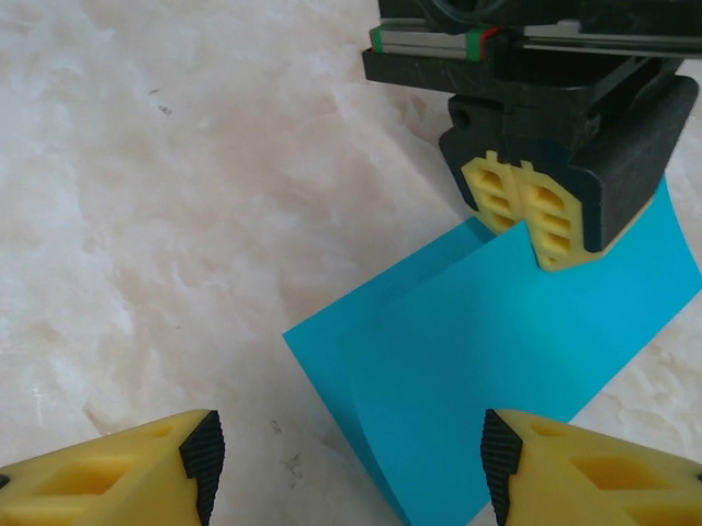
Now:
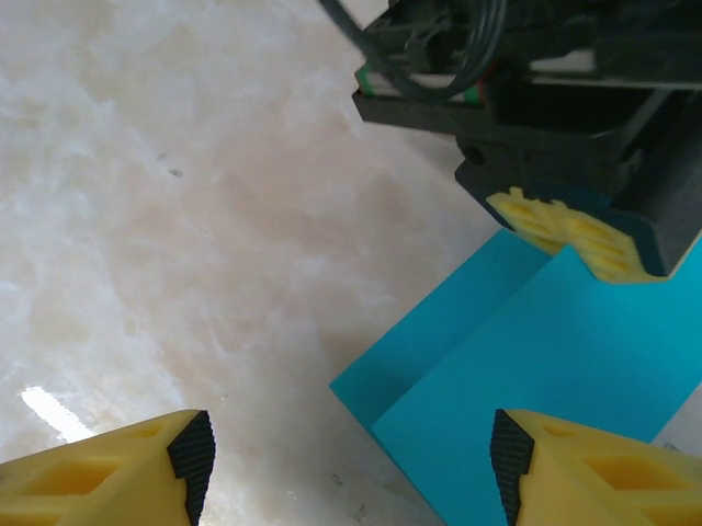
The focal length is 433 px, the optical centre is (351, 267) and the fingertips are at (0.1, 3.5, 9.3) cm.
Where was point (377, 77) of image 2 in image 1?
[390, 34]
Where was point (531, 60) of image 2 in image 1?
[526, 25]
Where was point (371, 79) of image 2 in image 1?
[384, 36]
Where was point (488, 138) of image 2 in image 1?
[481, 94]
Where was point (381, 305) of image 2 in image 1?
[344, 269]
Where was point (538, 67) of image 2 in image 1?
[531, 33]
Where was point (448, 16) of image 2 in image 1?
out of view
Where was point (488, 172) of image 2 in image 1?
[470, 136]
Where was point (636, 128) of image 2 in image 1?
[603, 92]
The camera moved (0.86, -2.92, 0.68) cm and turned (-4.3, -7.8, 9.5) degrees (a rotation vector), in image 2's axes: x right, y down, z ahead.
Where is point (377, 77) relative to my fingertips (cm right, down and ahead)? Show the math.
Match in image 1: (390, 34)
Lens distortion: small
With the camera's turn undone = (390, 34) rotated by (4.3, 7.8, -9.5) degrees = (409, -22)
Parallax in y = -22 - 77 = -99 px
Pixels from centre = -22 - 267 = -289 px
Depth = (focal length * move down - pixels from centre * move ahead) / parallax = (433 * (-2.92) - (-289) * 0.68) / (-99) = (-1264.36 - (-196.52)) / (-99) = -1067.84 / (-99) = 10.8 cm
Right of the camera = (x - centre x) * depth / focal length = (377 - 351) * 10.8 / 433 = 0.6 cm
Down from the camera = (y - centre y) * depth / focal length = (77 - 267) * 10.8 / 433 = -4.7 cm
From the fingertips = (right, down, depth) - fingertips = (0.6, -4.7, 10.8) - (0.1, 3.5, 9.3) = (0.5, -8.2, 1.5) cm
Between the fingers? no
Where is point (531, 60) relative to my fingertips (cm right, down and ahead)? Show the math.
Match in image 1: (526, 25)
Lens distortion: small
With the camera's turn undone = (526, 25) rotated by (4.3, 7.8, -9.5) degrees = (558, -71)
Parallax in y = -71 - 60 = -131 px
Pixels from centre = -71 - 267 = -338 px
Depth = (focal length * move down - pixels from centre * move ahead) / parallax = (433 * (-2.92) - (-338) * 0.68) / (-131) = (-1264.36 - (-229.84)) / (-131) = -1034.52 / (-131) = 7.9 cm
Right of the camera = (x - centre x) * depth / focal length = (531 - 351) * 7.9 / 433 = 3.3 cm
Down from the camera = (y - centre y) * depth / focal length = (60 - 267) * 7.9 / 433 = -3.8 cm
From the fingertips = (right, down, depth) - fingertips = (3.3, -3.8, 7.9) - (0.1, 3.5, 9.3) = (3.2, -7.3, -1.4) cm
Between the fingers? no
